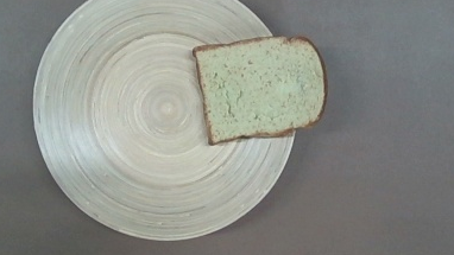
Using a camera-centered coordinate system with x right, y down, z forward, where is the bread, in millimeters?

(39, -49, 515)

